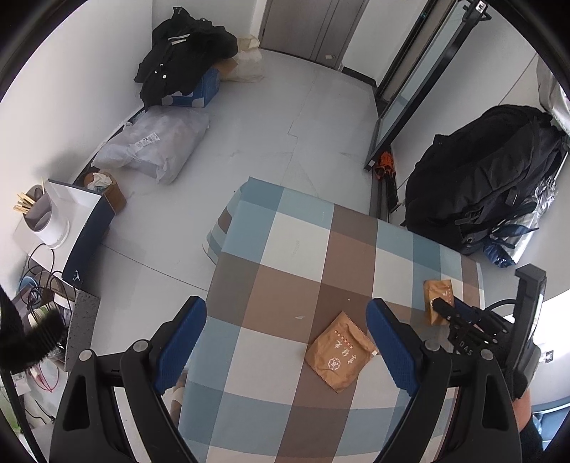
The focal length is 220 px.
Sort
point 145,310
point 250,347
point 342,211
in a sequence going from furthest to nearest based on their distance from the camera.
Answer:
point 145,310
point 342,211
point 250,347

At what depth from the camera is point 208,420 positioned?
13.9 centimetres

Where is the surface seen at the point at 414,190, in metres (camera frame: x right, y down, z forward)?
(0.350, -0.140, 0.502)

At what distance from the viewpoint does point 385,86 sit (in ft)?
4.629

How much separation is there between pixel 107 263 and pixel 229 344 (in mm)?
633

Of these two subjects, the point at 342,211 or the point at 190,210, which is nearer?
the point at 342,211

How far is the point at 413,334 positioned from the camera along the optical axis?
7.4cm

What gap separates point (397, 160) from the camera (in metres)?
0.909

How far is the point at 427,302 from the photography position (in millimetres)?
240

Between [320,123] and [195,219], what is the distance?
0.856m

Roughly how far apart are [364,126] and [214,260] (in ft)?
4.027

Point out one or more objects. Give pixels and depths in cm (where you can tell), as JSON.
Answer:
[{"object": "cloth", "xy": [292, 249], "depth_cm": 22.5}, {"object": "blue box", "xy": [208, 88], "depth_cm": 84.6}, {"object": "black backpack", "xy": [487, 177]}, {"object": "plastic bag", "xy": [156, 142], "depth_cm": 61.0}]

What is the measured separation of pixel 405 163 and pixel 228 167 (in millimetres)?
751

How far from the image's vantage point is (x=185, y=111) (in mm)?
734

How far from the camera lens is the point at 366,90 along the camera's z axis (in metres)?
1.543

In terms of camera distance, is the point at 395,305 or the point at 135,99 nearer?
the point at 395,305

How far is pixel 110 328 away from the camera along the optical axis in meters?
0.465

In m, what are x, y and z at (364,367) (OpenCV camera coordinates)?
(0.084, 0.130, 0.191)
